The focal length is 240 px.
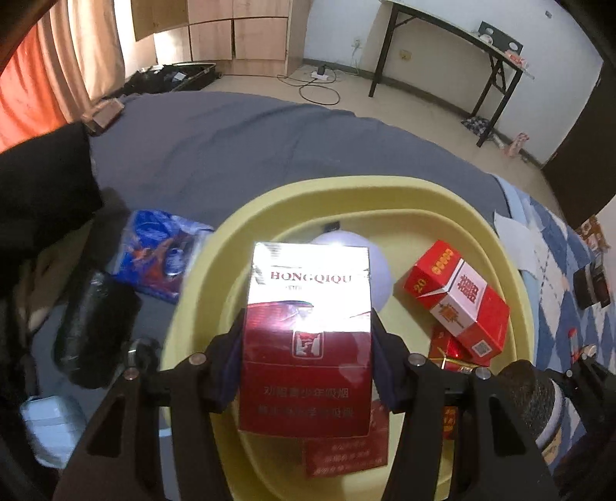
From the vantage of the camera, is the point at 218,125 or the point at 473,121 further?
the point at 473,121

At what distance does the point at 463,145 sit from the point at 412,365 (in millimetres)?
1792

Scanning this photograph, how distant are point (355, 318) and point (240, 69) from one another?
1.843 m

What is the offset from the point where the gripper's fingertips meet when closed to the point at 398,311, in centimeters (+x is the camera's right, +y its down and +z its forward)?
(6.4, 0.7, 1.5)

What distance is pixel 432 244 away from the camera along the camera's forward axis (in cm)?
14.7

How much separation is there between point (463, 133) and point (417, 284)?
1.904 metres

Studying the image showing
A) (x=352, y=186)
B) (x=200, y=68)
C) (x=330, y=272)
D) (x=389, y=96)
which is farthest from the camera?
(x=389, y=96)

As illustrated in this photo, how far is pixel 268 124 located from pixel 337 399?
23.3 centimetres

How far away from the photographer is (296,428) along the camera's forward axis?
0.232 feet

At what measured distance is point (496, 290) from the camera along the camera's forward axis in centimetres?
14.1

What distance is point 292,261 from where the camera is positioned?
106mm

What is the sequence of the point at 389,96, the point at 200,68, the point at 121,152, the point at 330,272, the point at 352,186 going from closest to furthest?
the point at 330,272 → the point at 352,186 → the point at 121,152 → the point at 200,68 → the point at 389,96

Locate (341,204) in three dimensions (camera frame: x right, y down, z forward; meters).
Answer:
(0.023, -0.029, 0.145)

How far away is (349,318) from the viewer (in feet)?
0.308

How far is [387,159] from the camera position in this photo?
0.683 ft

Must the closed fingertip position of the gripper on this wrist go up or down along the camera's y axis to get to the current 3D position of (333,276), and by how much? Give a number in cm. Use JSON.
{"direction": "up", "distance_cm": 2.3}

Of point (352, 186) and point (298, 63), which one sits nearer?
point (352, 186)

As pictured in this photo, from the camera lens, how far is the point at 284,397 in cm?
7.8

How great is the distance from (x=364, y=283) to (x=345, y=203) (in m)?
0.063

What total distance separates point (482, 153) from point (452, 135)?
0.963 feet

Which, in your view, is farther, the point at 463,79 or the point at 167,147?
the point at 463,79

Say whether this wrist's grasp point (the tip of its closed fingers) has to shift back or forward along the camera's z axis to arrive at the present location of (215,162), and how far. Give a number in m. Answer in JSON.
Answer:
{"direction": "forward", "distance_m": 0.048}

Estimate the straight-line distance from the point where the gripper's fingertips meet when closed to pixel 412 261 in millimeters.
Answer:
89

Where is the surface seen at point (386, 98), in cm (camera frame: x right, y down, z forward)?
(60.2, -110.7, 136.2)

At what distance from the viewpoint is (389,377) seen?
66 millimetres

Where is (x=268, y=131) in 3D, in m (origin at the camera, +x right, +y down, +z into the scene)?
(-0.035, -0.114, 0.204)

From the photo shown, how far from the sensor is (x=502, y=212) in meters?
0.201
